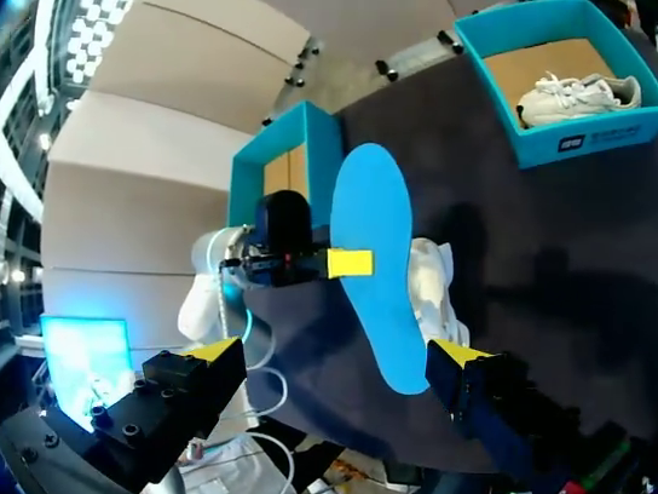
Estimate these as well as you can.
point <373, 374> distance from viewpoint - 54.1cm
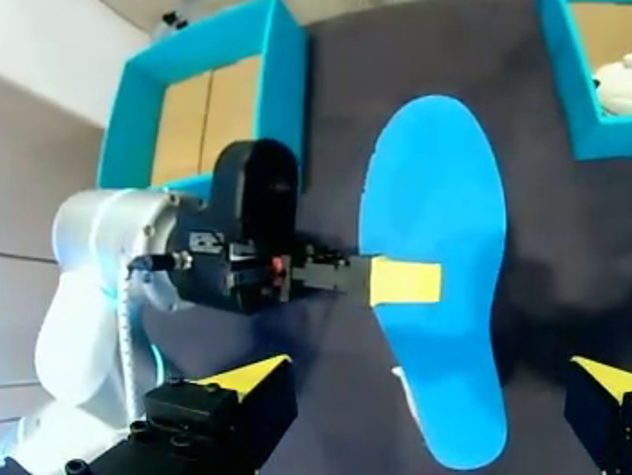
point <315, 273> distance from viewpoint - 21.9cm
